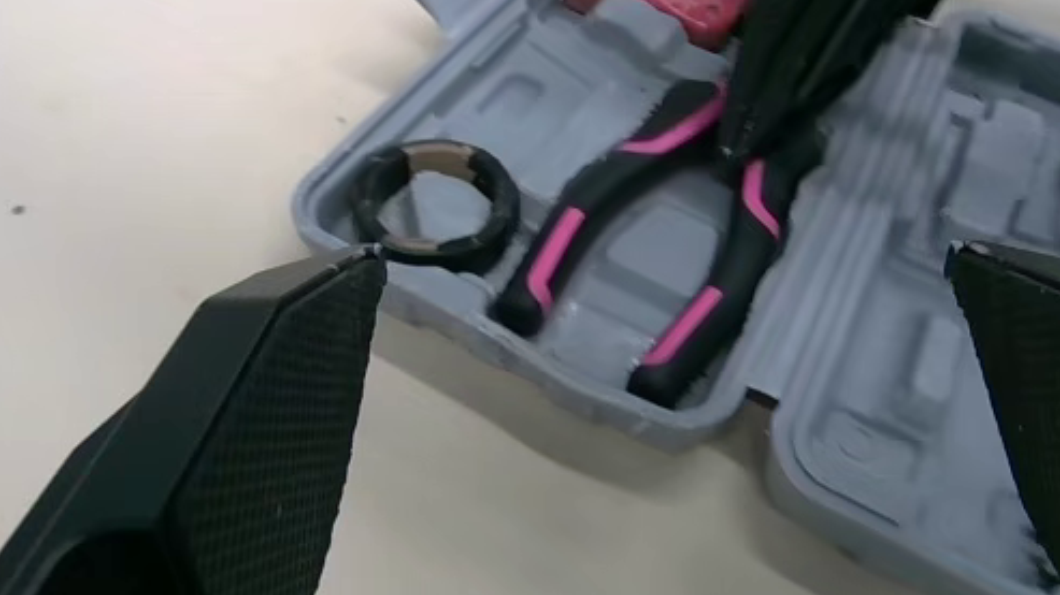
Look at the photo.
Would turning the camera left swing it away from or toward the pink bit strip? Away from.
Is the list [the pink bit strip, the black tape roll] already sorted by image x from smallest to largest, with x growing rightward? No.
